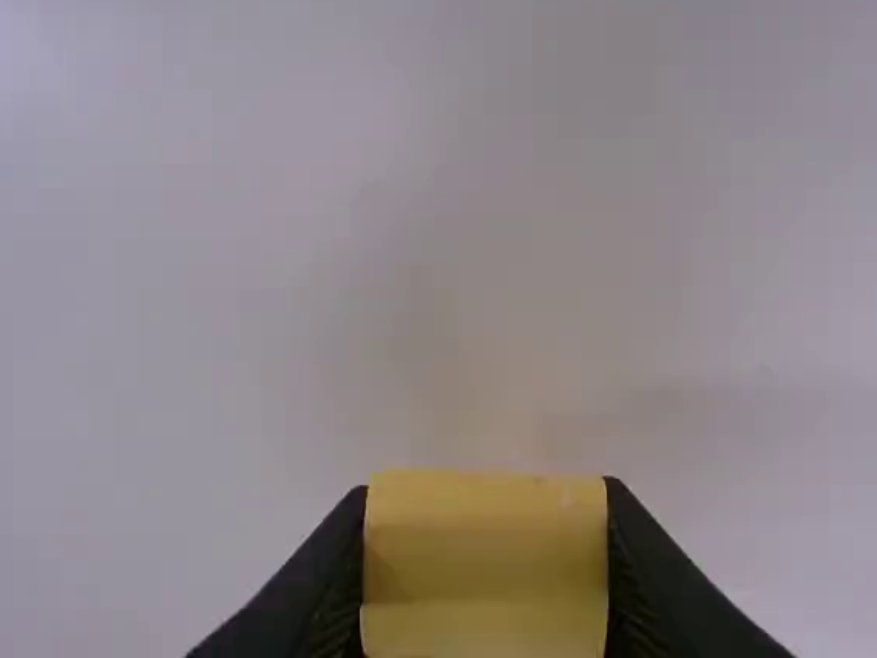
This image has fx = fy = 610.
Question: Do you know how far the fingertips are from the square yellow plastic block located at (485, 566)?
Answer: 1.6 cm

